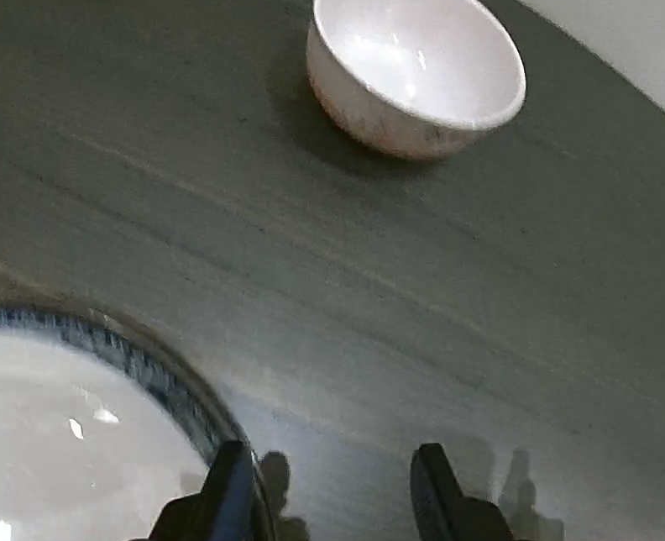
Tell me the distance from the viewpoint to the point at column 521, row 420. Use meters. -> Approx. 0.247 meters.
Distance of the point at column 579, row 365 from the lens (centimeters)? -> Approx. 27.1 centimeters.
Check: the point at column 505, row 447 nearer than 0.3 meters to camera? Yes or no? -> Yes.
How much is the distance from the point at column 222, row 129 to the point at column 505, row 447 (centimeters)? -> Approx. 21.4 centimeters.
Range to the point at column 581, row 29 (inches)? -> Approx. 15.2 inches.
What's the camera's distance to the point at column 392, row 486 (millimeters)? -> Approx. 215 millimeters.
